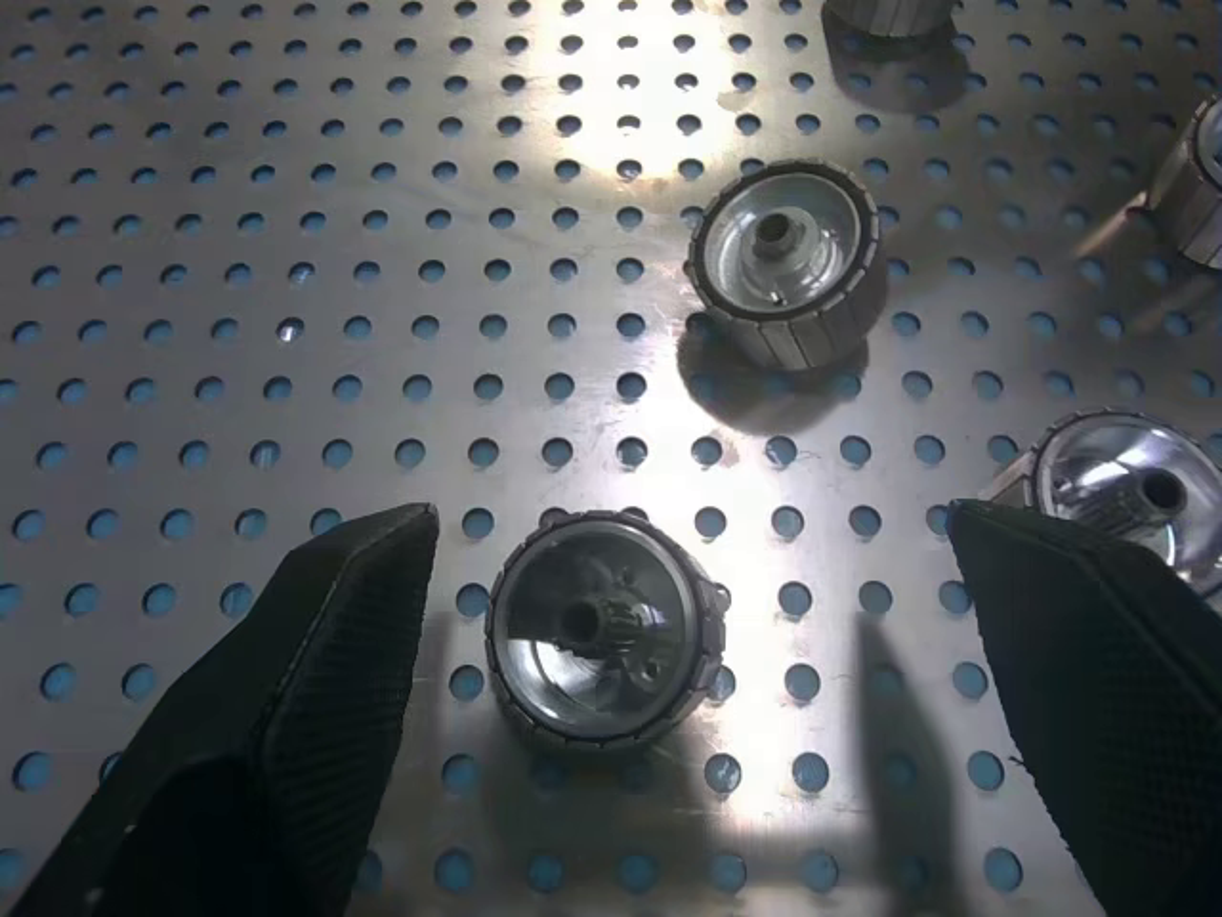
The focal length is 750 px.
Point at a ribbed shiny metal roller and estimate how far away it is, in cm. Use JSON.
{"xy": [783, 262], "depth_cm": 14.1}
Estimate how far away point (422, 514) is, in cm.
9.9
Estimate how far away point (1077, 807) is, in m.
0.073
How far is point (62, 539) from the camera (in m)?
0.143
